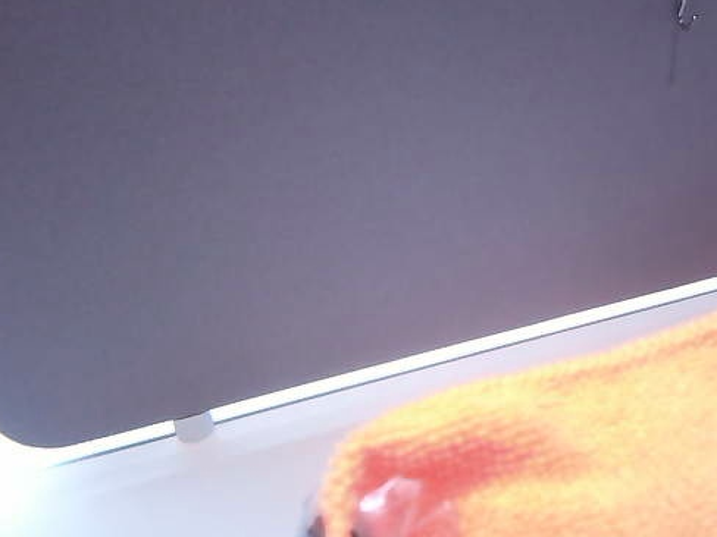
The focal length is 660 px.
The camera depth at the point at x=293, y=521 is 37.1 cm.
Looking through the camera, the point at x=147, y=123 is about 32.5 cm away.
In camera coordinates, the point at x=360, y=170 has a depth of 36.6 cm.
The depth of the point at x=259, y=65 is 32.4 cm.
